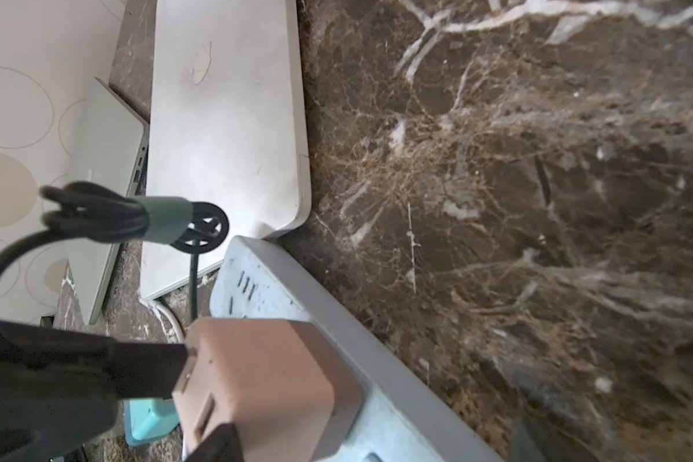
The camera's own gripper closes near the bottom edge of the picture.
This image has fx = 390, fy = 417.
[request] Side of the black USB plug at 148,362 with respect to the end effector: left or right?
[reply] left
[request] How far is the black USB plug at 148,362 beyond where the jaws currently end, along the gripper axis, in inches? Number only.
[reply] 0.6
